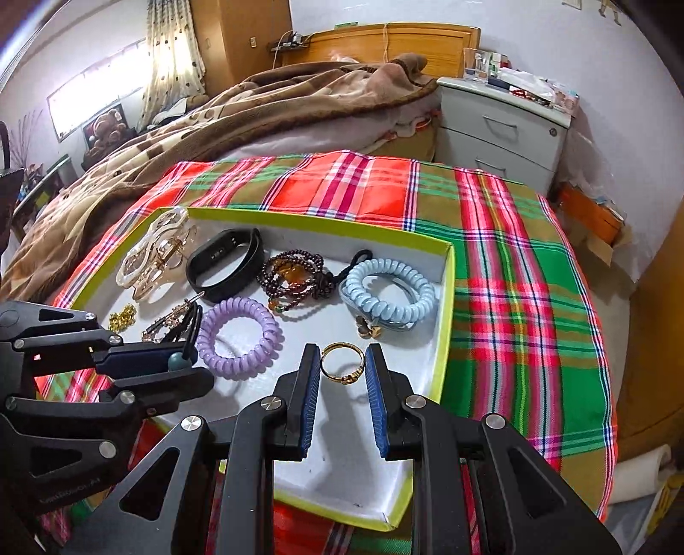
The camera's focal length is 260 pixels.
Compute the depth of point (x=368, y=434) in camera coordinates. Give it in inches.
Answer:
around 4.4in
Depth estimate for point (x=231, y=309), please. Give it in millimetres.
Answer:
around 159mm
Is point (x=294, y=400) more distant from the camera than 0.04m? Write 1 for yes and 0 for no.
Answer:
1
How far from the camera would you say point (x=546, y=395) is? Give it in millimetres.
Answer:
around 108mm
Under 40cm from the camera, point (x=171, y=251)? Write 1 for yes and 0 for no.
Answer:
1
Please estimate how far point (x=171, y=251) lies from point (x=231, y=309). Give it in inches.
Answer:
around 3.1in
